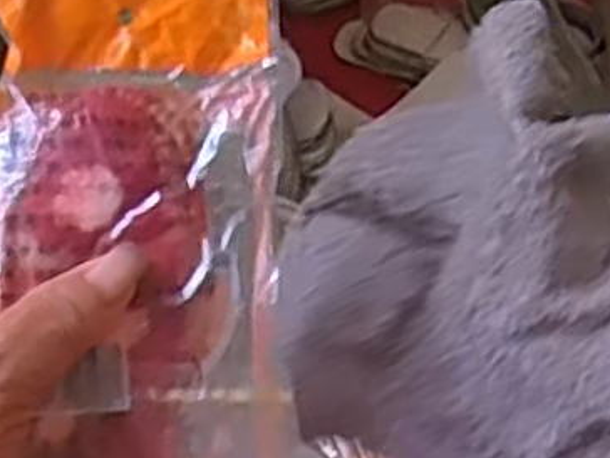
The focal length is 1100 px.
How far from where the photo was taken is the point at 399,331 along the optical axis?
401 millimetres

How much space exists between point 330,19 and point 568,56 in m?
0.264

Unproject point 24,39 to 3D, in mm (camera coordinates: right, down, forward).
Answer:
(-81, -54, 324)

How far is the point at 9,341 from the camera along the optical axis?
0.288 meters

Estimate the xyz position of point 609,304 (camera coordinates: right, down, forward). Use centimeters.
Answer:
(8.9, 2.2, 32.3)

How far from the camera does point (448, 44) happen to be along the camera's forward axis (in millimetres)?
1125

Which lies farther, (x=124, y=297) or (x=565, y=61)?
(x=565, y=61)

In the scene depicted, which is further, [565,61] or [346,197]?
[565,61]

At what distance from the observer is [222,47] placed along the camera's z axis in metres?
0.344

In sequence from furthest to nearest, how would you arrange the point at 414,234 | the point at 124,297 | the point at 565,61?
1. the point at 565,61
2. the point at 414,234
3. the point at 124,297

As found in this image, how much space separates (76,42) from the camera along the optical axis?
13.03 inches

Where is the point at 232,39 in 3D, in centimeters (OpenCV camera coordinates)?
(-2.3, -5.8, 34.6)

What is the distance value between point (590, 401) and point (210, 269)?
0.401 feet

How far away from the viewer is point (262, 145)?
0.340 metres

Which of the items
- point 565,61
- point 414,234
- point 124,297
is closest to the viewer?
point 124,297

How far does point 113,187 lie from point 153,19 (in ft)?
0.175

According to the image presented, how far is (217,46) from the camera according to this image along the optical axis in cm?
34.3

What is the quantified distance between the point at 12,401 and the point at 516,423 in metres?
0.166

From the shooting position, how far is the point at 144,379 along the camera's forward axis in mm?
320

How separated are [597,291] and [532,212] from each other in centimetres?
3.3

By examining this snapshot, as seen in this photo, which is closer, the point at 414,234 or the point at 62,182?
the point at 62,182

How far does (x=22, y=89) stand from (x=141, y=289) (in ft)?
0.226

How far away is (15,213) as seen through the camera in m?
0.318
